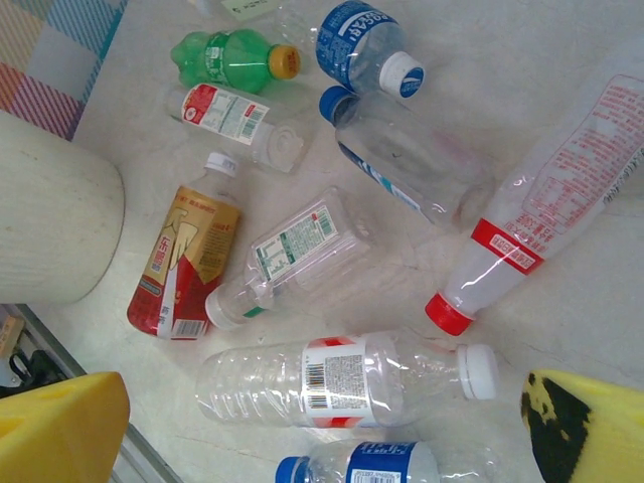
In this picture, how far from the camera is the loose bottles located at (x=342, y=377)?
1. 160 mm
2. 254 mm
2
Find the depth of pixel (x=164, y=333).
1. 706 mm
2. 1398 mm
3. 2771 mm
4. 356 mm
4
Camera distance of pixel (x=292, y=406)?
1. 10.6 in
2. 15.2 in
1
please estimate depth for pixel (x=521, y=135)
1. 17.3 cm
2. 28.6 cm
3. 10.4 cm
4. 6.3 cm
2
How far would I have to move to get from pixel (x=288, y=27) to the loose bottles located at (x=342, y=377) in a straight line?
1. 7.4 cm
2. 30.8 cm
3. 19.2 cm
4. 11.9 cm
2
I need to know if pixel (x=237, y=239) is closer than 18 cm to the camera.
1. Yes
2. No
2
